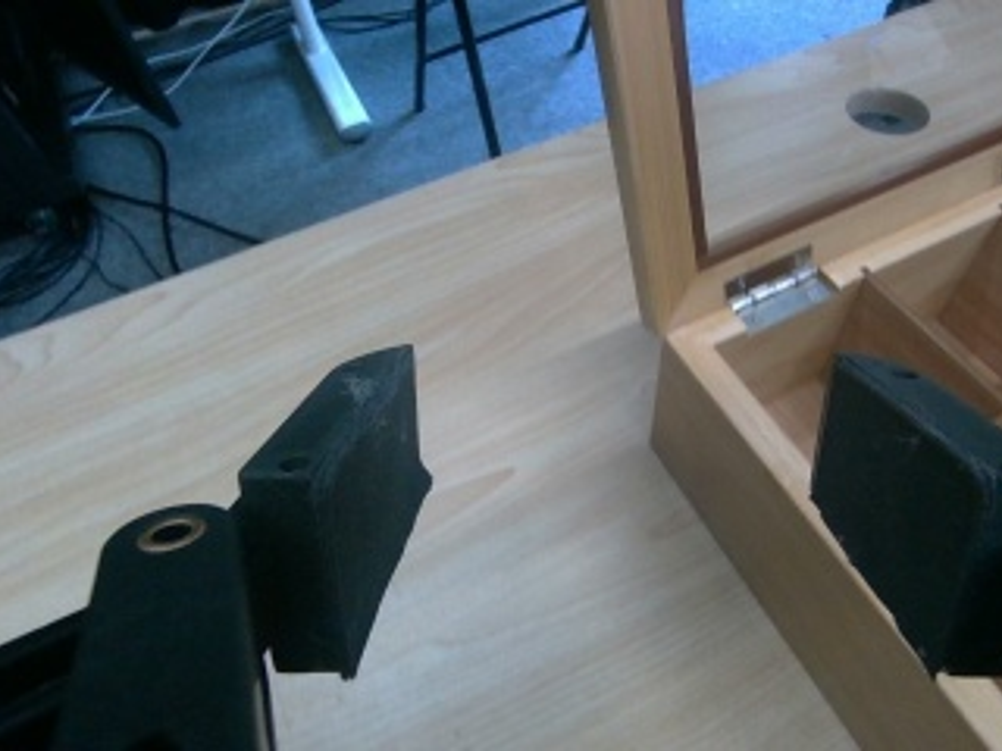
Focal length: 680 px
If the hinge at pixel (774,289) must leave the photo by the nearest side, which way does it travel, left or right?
right
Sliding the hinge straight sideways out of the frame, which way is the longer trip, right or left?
left
